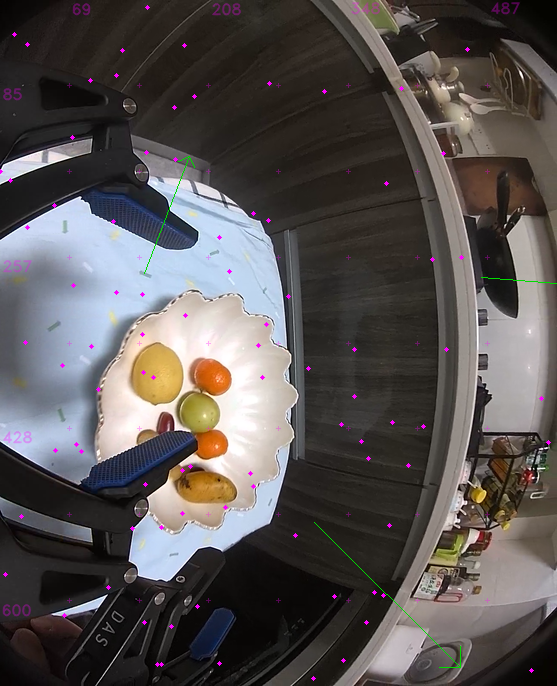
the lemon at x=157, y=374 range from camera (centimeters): 23.4
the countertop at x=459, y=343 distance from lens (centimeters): 36.5
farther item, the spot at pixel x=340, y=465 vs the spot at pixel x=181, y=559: spot at pixel x=340, y=465
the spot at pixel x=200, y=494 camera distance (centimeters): 26.7
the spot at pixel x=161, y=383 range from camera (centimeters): 23.5
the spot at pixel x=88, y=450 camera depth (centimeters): 21.5
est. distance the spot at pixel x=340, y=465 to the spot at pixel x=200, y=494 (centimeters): 39.7
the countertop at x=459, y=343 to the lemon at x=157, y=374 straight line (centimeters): 45.7
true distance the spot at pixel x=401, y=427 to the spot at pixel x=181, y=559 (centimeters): 46.4
